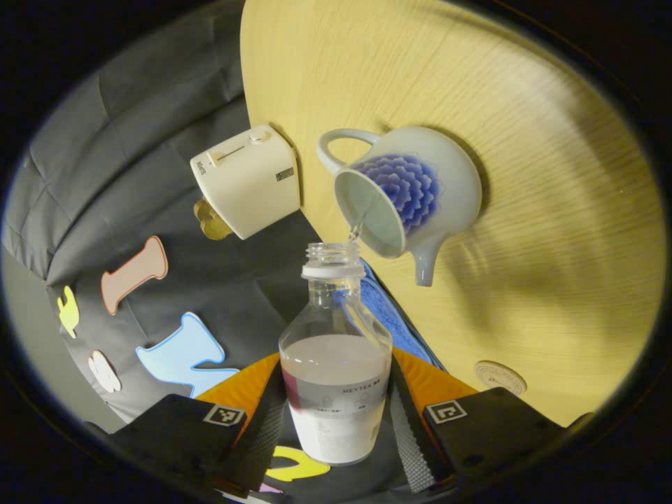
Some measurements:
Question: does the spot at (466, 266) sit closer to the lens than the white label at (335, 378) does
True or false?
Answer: false

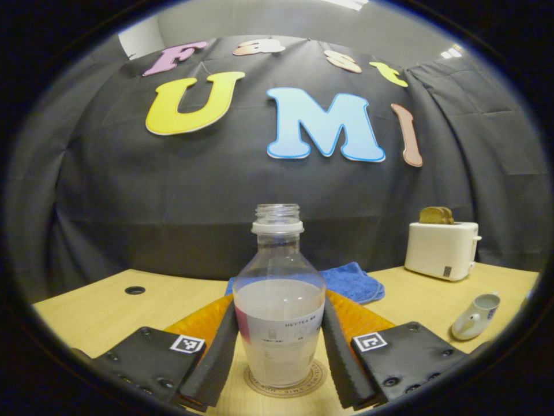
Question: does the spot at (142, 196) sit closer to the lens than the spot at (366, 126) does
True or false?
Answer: true

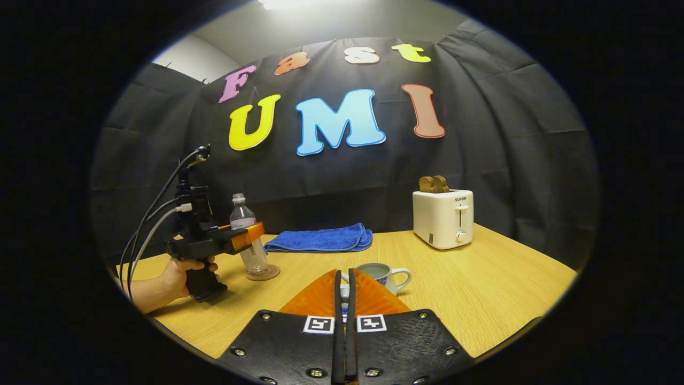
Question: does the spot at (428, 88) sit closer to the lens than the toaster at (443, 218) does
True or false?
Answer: false

